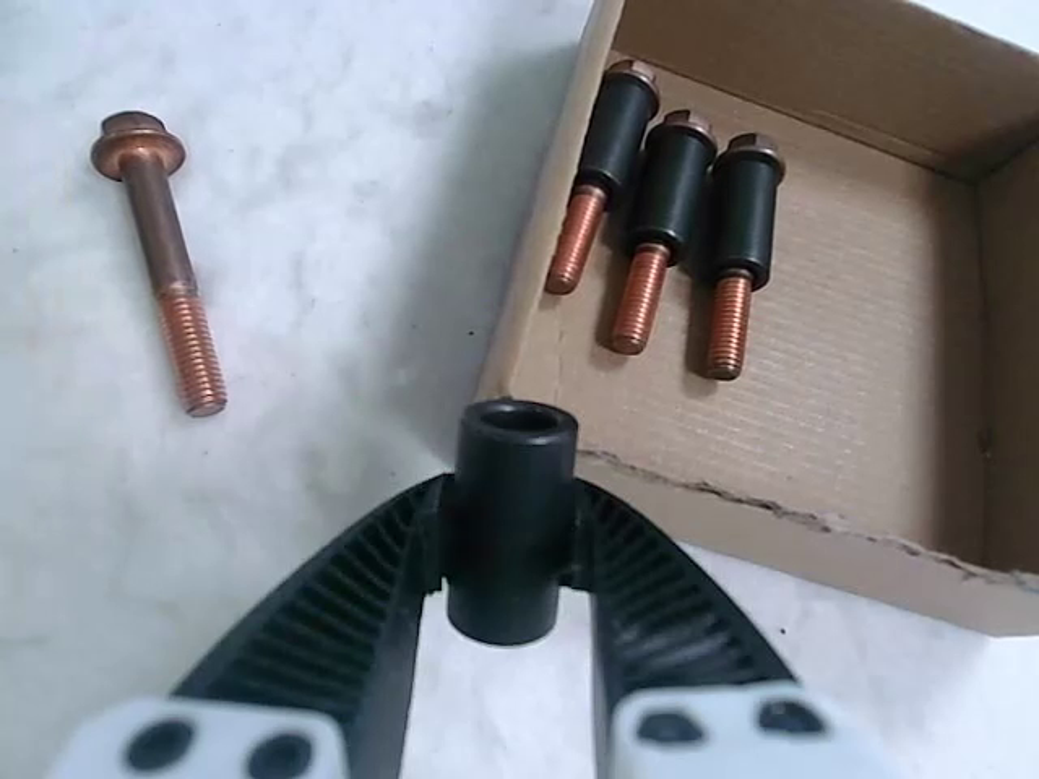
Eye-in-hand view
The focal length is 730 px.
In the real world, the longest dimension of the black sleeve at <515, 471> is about 0.04 m.
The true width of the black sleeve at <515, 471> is 0.02 m.
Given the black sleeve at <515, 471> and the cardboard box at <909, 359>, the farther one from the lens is the cardboard box.
